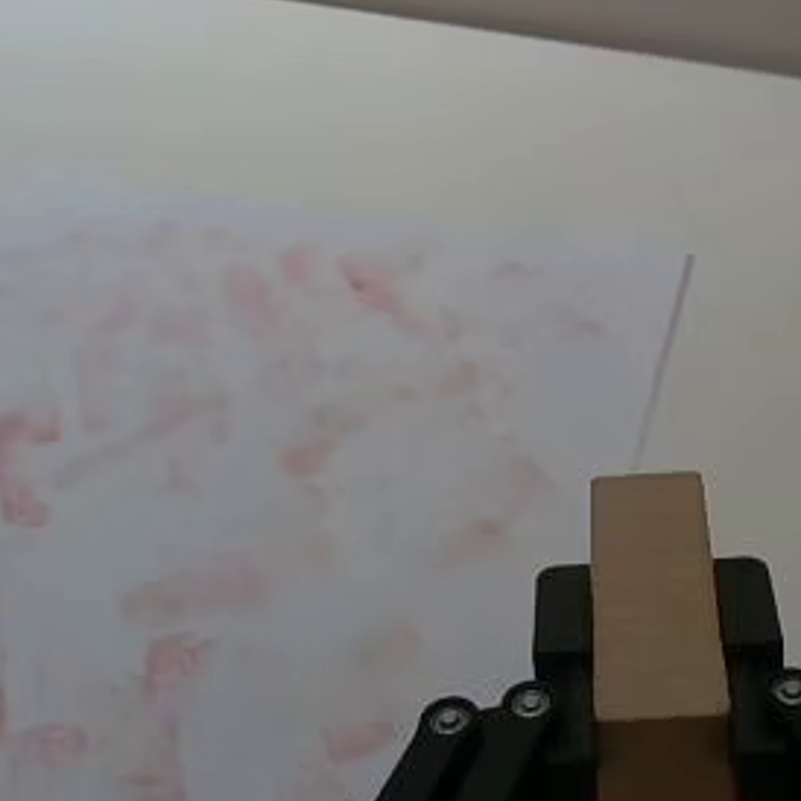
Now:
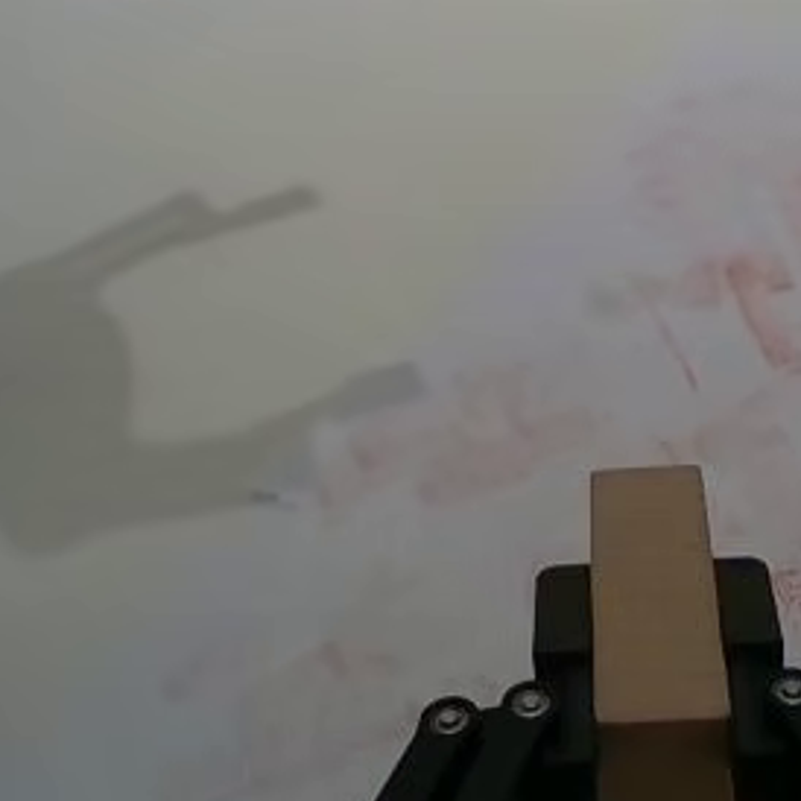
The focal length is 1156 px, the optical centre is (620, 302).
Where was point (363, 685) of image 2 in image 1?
out of view
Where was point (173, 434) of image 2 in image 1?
out of view
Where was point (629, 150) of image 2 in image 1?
out of view
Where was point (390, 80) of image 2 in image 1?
out of view
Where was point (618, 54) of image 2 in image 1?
out of view
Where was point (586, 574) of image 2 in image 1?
on the gripper
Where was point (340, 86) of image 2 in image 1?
out of view
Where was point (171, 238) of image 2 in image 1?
out of view
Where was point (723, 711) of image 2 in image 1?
on the gripper
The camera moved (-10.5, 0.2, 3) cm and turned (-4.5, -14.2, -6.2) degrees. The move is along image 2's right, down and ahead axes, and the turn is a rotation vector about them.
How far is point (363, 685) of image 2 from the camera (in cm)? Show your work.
Match in image 1: out of view, so can't triangulate
Depth by eye ~ 19.1 cm
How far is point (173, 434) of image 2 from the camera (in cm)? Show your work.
Match in image 1: out of view, so can't triangulate
Depth by eye ~ 23.5 cm
